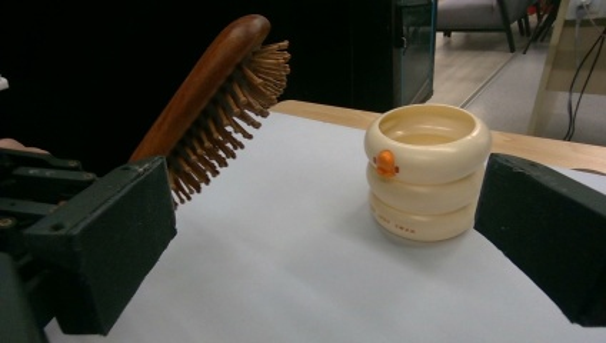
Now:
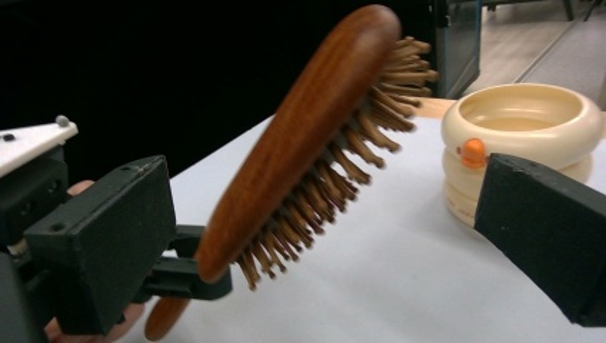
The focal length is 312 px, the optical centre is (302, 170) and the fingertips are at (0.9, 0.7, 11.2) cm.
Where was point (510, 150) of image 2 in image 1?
[418, 162]
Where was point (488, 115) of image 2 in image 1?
[406, 130]
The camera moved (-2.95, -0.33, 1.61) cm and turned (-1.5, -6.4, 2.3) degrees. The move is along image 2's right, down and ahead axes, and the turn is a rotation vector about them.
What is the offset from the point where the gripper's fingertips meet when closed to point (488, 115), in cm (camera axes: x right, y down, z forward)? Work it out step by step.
Match in image 1: (406, 130)
Lens distortion: small
Without the rotation = (406, 130) rotated by (1.5, 6.4, -2.3) degrees = (445, 115)
Parallax in x = 445 - 488 = -43 px
Pixels from centre = 445 - 302 = 143 px
Depth = (focal length · move right - pixels from centre · move ahead) / parallax = (312 · (-2.95) - 143 · 1.61) / (-43) = (-920.4 - 230.23) / (-43) = -1150.63 / (-43) = 26.8 cm
Right of the camera = (x - centre x) · depth / focal length = (488 - 302) · 26.8 / 312 = 16.0 cm
Down from the camera = (y - centre y) · depth / focal length = (115 - 170) · 26.8 / 312 = -4.7 cm
Offset = (right, down, depth) - fingertips = (16.0, -4.7, 26.8) - (0.9, 0.7, 11.2) = (15.1, -5.4, 15.6) cm
Is that point where the fingertips would close? no
